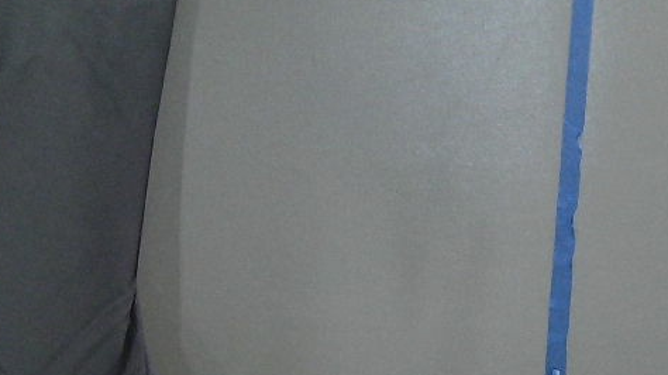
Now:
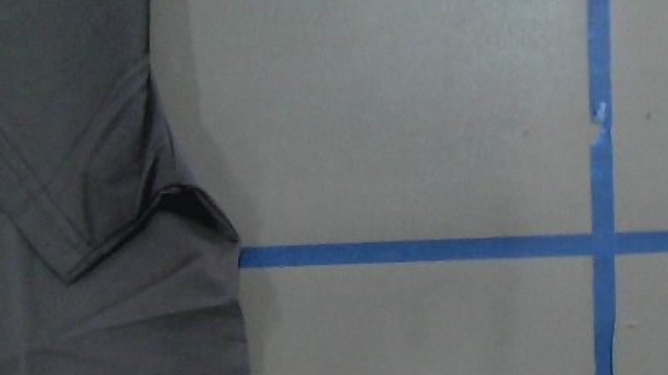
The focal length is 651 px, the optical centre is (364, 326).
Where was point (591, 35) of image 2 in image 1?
[550, 306]
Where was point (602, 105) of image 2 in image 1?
[557, 370]
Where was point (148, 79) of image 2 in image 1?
[132, 308]
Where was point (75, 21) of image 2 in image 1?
[66, 237]
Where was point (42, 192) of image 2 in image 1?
out of view
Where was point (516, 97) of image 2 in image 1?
[477, 356]
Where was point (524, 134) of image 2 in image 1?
out of view
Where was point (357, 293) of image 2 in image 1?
out of view
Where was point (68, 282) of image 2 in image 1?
out of view
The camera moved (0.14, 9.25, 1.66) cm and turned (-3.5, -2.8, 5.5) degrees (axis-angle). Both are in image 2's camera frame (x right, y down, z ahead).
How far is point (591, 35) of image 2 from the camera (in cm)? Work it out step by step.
Same point in image 1: (550, 306)
Lens distortion: small
Without the rotation = (550, 306) rotated by (3.5, 2.8, -5.5) degrees = (581, 246)
Parallax in y = 246 − 35 = 211 px
Pixels from centre = 246 − 326 = -80 px
Depth = (focal length × move down − pixels from centre × move ahead) ÷ parallax = (651 × 9.25 − (-80) × 1.66) ÷ 211 = (6021.75 − (-132.8)) ÷ 211 = 6154.55 ÷ 211 = 29.2 cm
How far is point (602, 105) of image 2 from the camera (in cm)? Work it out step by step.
Same point in image 1: (557, 370)
Lens distortion: small
Without the rotation = (557, 370) rotated by (3.5, 2.8, -5.5) degrees = (593, 310)
Parallax in y = 310 − 105 = 205 px
Pixels from centre = 310 − 326 = -16 px
Depth = (focal length × move down − pixels from centre × move ahead) ÷ parallax = (651 × 9.25 − (-16) × 1.66) ÷ 205 = (6021.75 − (-26.56)) ÷ 205 = 6048.31 ÷ 205 = 29.5 cm
